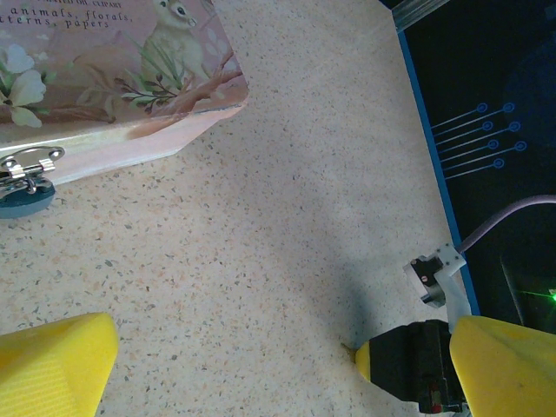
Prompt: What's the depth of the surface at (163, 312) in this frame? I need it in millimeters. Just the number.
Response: 222

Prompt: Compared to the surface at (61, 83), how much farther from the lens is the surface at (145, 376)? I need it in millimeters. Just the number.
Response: 73

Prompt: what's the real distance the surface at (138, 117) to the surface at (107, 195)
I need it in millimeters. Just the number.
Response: 86

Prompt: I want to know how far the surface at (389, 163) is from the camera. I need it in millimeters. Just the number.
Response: 506

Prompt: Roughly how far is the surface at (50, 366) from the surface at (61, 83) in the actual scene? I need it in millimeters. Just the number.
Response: 110

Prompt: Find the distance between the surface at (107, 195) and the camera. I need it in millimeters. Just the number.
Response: 216

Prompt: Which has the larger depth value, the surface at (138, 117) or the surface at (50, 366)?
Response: surface at (138, 117)

